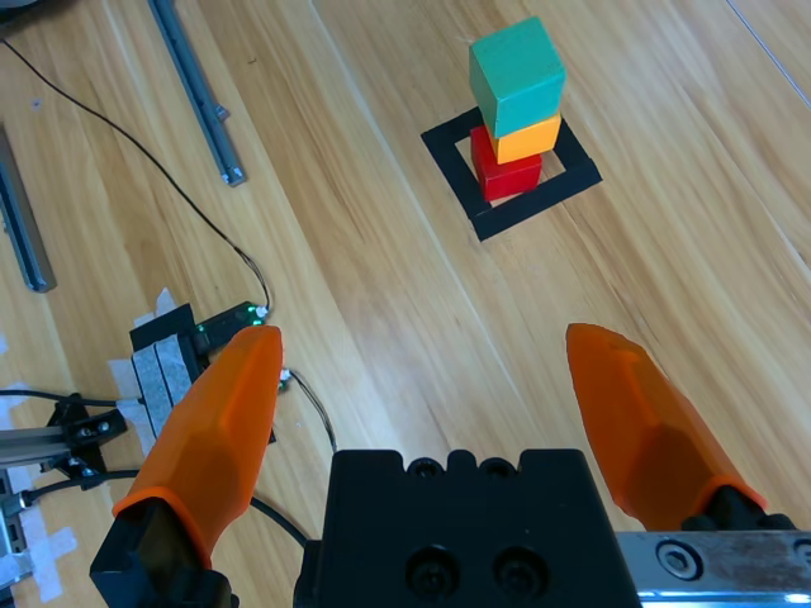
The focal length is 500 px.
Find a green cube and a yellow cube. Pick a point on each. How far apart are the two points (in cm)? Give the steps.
Green cube: pixel (516, 66), depth ≈ 26.8 cm
Yellow cube: pixel (536, 138), depth ≈ 31.7 cm
Offset in the image plane ≈ 3.3 cm
Depth offset = 31.7 − 26.8 = 4.9 cm
Distance = √(offset in the image plane² + depth offset²) = √(3.3² + 4.9²) = 5.9 cm
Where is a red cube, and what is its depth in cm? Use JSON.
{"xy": [520, 176], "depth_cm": 35.0}
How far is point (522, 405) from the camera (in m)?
0.352
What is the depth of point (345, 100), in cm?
41.1
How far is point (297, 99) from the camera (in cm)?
41.7
